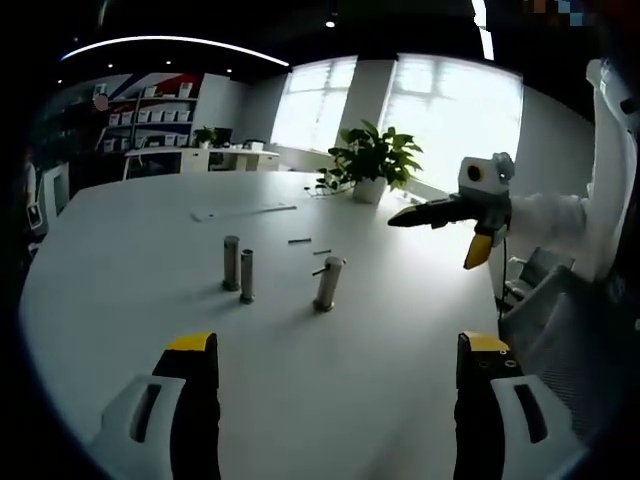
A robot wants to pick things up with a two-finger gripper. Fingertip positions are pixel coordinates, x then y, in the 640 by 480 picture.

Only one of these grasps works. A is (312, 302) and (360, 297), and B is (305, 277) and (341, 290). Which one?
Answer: B

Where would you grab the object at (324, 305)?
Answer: [[301, 280], [349, 285]]

